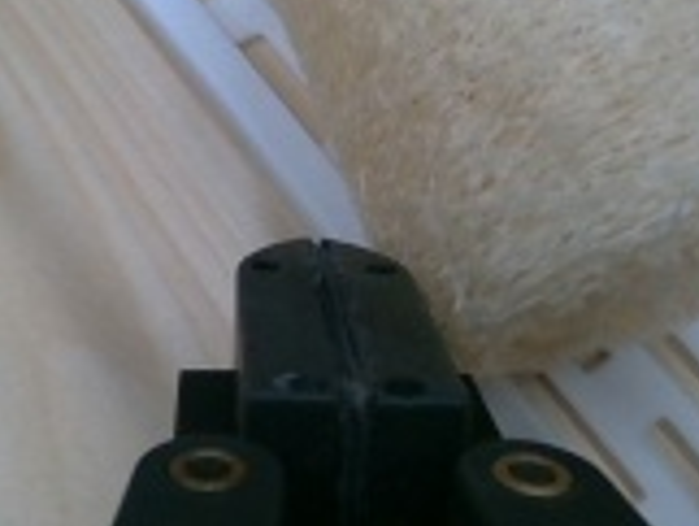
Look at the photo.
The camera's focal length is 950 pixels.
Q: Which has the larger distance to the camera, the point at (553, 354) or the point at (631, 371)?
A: point at (631, 371)
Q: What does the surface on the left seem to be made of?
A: Pale wood
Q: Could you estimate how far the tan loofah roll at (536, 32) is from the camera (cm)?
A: 10.0
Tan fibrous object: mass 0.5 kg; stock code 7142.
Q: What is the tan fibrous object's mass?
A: The tan fibrous object's mass is 0.5 kg.
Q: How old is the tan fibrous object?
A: I can't tell its age from the photo.
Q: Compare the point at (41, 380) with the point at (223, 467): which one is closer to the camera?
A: point at (223, 467)
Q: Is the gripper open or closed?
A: Closed
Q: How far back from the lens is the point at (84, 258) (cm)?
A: 13.2
